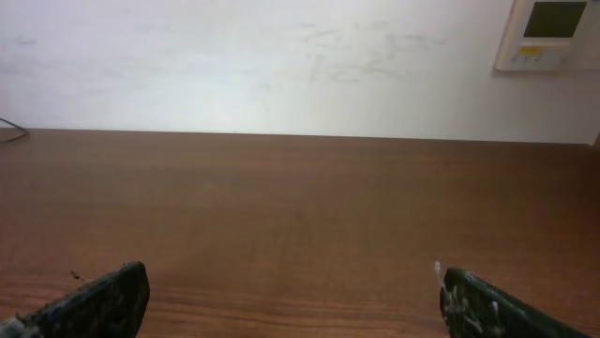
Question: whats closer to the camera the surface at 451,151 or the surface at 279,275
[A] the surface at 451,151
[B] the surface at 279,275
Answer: B

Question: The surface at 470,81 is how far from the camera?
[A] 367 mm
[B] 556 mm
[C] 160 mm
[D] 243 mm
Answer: B

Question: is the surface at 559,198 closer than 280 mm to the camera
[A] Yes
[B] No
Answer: B

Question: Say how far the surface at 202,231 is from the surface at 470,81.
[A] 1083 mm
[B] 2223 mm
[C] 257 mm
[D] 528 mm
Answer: D

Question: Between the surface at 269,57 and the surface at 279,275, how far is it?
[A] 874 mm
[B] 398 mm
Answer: B

